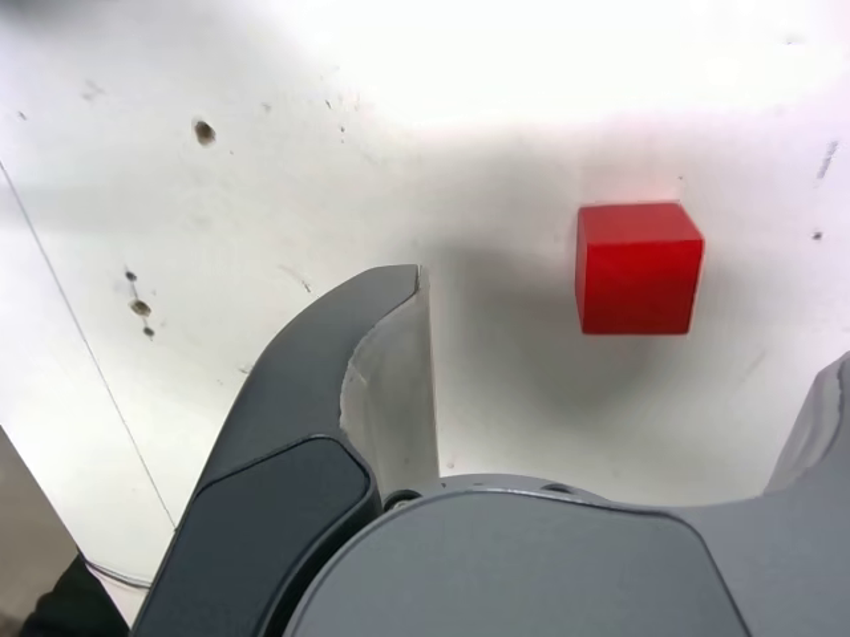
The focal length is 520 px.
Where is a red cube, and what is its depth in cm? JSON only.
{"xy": [639, 255], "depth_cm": 18.7}
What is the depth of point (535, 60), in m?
0.194
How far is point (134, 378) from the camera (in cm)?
32.7
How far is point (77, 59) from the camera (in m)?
0.223
